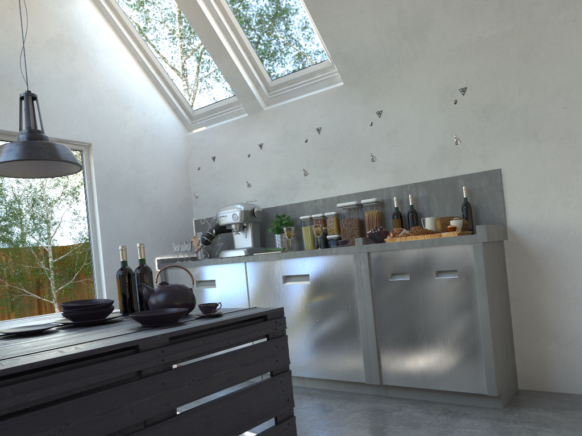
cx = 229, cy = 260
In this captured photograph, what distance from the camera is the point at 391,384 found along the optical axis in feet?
10.9

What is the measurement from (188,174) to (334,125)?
1.68 m

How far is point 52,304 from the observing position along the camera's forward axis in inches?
155

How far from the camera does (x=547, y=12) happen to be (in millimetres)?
3079

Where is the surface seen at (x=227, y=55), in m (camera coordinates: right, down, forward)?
(0.00, -1.73, 4.20)

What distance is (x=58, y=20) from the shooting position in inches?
161

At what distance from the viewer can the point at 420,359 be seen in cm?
318

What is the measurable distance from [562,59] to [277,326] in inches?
102

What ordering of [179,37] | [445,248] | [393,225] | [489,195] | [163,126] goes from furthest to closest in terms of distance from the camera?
1. [163,126]
2. [179,37]
3. [393,225]
4. [489,195]
5. [445,248]

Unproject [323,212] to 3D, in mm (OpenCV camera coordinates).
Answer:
(793, -406, 4168)

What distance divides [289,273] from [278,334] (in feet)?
5.52

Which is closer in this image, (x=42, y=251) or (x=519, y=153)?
(x=519, y=153)

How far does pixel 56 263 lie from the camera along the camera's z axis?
13.1 feet

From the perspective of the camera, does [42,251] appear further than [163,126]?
No

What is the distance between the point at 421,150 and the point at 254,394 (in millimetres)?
2511

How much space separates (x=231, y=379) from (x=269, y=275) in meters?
2.09

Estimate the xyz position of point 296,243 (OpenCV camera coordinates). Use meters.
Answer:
(0.59, -0.15, 4.35)

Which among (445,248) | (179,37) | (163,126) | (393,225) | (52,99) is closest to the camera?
(445,248)

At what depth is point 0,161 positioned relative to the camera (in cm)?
213

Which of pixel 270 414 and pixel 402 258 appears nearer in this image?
pixel 270 414

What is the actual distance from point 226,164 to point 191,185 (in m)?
0.50

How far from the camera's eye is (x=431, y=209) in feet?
11.8

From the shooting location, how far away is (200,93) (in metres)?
4.87
